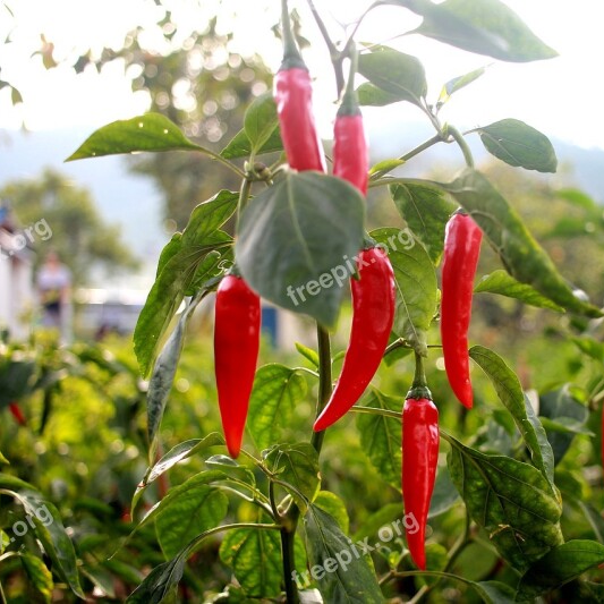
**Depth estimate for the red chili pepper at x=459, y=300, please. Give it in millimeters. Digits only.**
408

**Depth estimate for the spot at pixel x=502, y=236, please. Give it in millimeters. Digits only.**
350

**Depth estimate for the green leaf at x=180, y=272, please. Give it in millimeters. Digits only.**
421

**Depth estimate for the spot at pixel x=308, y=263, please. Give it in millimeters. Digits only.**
316

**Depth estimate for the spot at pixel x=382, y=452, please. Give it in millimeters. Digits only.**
541

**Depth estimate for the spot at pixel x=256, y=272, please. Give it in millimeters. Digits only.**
322

